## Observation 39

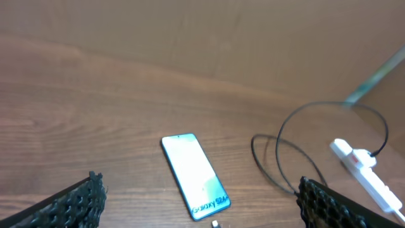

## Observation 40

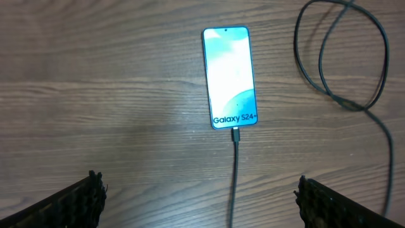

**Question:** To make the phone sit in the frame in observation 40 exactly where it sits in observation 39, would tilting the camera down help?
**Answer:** No

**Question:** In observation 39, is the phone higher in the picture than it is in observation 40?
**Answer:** No

